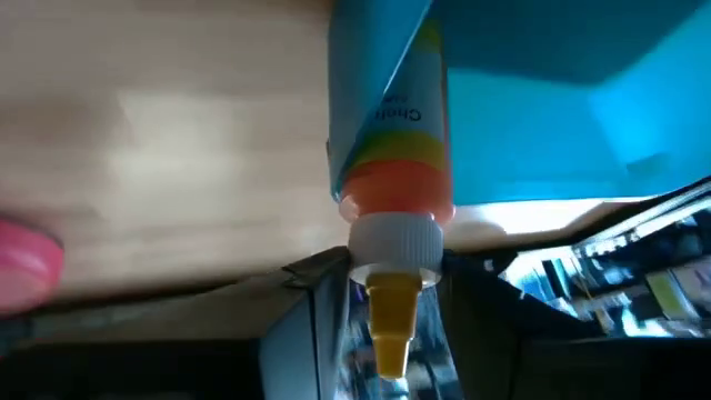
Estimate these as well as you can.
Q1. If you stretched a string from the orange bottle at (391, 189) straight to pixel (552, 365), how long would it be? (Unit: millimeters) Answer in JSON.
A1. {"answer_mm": 58}

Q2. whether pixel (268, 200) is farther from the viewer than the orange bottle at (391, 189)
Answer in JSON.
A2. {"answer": true}

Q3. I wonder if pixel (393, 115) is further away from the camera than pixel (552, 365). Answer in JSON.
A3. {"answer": true}

